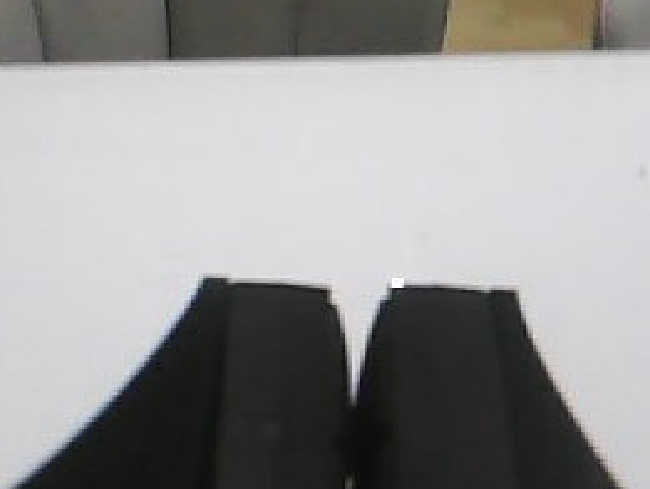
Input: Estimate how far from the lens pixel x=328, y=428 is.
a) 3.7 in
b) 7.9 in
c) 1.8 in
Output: a
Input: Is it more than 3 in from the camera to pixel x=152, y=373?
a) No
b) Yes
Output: b
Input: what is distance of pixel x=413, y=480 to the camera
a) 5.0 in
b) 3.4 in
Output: b
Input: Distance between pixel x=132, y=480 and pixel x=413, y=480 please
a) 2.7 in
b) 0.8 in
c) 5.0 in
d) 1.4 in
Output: b
